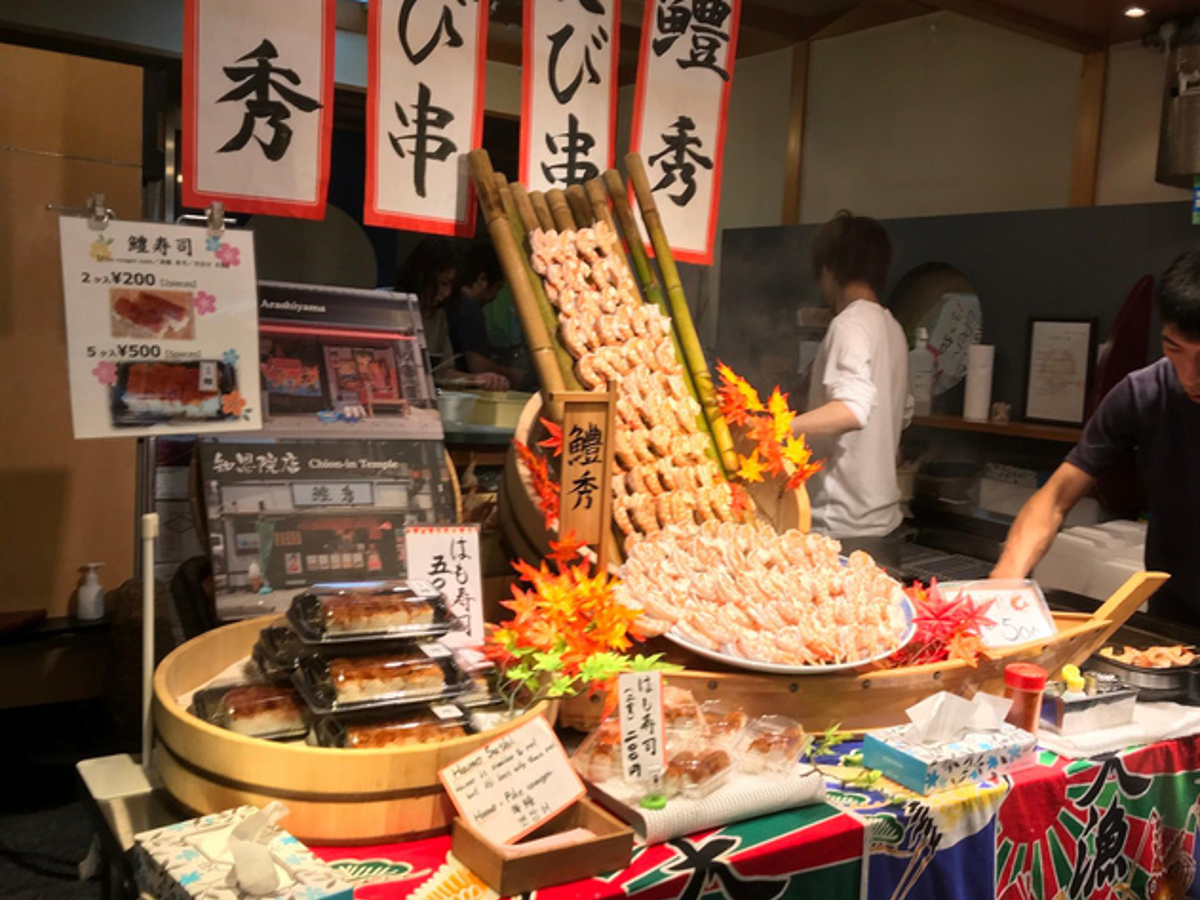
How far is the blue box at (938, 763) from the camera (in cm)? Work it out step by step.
Opposite edges: (861, 748), (1036, 746)
Real size ≈ 28.6 cm
Apparent size = sqrt((1036 - 861)^2 + (748 - 746)^2) = 175 px
Focal length ≈ 1080 px
Distance from the camera = focal length * real size / apparent size = 1080 * 28.6 / 175 = 176.5 cm
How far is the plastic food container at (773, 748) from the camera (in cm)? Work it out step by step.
Opposite edges: (732, 745), (805, 745)
Real size ≈ 11.2 cm
Apparent size = 805 - 732 = 73 px
Distance from the camera = focal length * real size / apparent size = 1080 * 11.2 / 73 = 165.7 cm
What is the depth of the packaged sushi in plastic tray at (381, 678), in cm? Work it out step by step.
Opposite edges: (295, 687), (467, 671)
Real size ≈ 24.2 cm
Apparent size = sqrt((467 - 295)^2 + (687 - 671)^2) = 173 px
Distance from the camera = focal length * real size / apparent size = 1080 * 24.2 / 173 = 151.1 cm
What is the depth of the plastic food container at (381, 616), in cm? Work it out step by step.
Opposite edges: (286, 616), (448, 606)
Real size ≈ 24.2 cm
Apparent size = sqrt((448 - 286)^2 + (616 - 606)^2) = 162 px
Distance from the camera = focal length * real size / apparent size = 1080 * 24.2 / 162 = 161.3 cm
